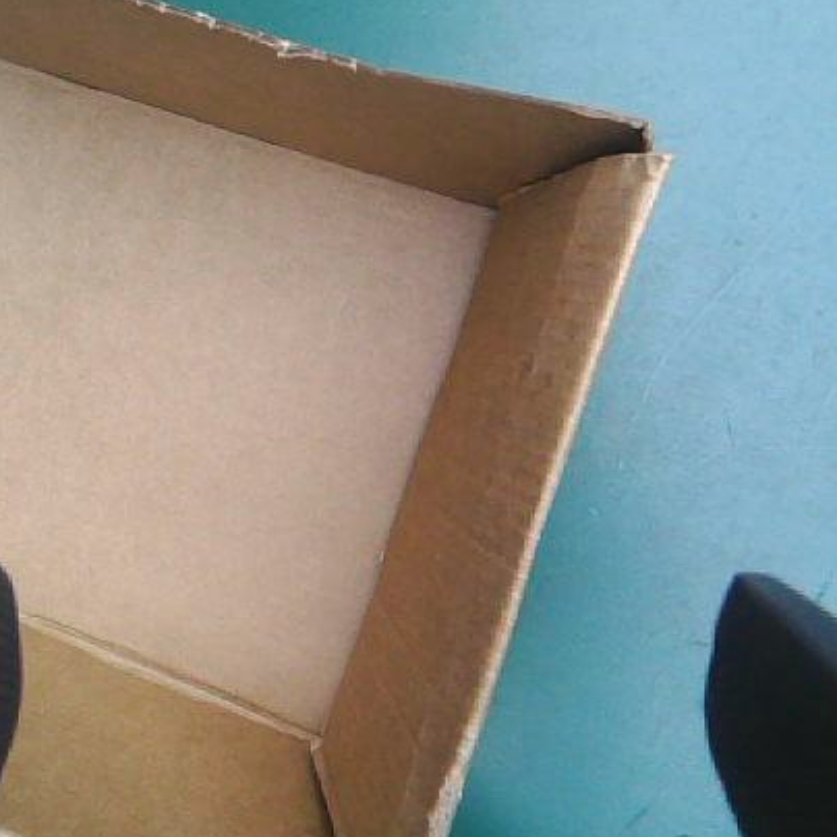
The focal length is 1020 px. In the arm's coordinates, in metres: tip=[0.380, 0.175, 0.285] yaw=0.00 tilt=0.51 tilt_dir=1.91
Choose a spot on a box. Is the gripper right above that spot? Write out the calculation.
Box: pixel (201, 324)
Spot straight below the gripper: (449, 565)
Error right in the image ~ -0.088 m
Error up in the image ~ 0.071 m
Image right, in the arm's axes = (cos(yaw), sin(yaw)) = (cos(0.00), sin(0.00)) = (1.000, 0.000)
Image up, in the arm's axes = (-sin(yaw), cos(yaw)) = (0.000, 1.000)
Move = error right * image right + error up * image up = -0.088 * (1.000, 0.000) + 0.071 * (0.000, 1.000) = (-0.088, 0.071) m
New position = tip + move = (0.380, 0.175) + (-0.088, 0.071) = (0.292, 0.246) m
Length of the move = sqrt((-0.088)**2 + 0.071**2) = 0.113 m
Lined up (within 0.02 m)? 0.113 >= 0.02, so no
